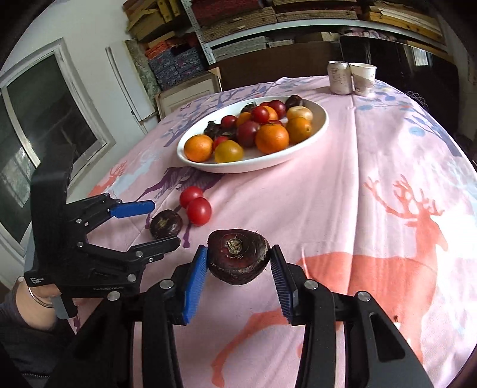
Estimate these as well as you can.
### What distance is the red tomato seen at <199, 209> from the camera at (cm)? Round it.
about 19cm

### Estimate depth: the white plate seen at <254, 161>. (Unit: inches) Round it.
about 8in

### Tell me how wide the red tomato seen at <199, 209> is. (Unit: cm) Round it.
about 3cm

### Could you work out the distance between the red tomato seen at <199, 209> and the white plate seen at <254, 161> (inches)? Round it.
about 3in

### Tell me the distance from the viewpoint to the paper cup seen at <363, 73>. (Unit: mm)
about 279mm

